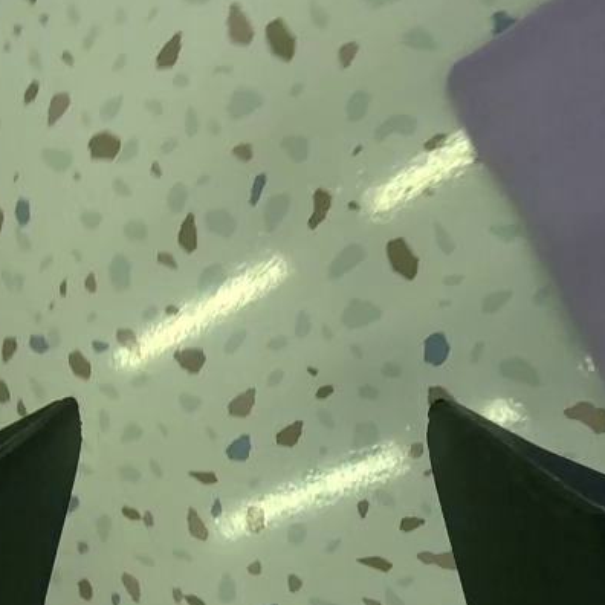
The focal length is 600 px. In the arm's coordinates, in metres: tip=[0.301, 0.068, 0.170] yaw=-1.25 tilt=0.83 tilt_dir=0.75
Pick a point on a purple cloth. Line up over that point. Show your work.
Purple cloth: at (598, 106)
Where the gripper would land: (388, 338)
Gap right in the picture ≈ 0.083 m
Gap up in the picture ≈ 0.101 m
Picture right, in the arm's axes = (cos(yaw), sin(yaw)) = (cos(-1.25), sin(-1.25)) = (0.315, -0.949)
Picture up, in the arm's axes = (-sin(yaw), cos(yaw)) = (0.949, 0.315)
Move = gap right × picture right + gap up × picture up = 0.083 × (0.315, -0.949) + 0.101 × (0.949, 0.315) = (0.122, -0.047) m
New position = tip + move = (0.301, 0.068) + (0.122, -0.047) = (0.423, 0.021) m
Length of the move = √(0.122² + (-0.047)²) = 0.131 m
Lined up before the move (within 0.02 m)? 0.131 ≥ 0.02, so no
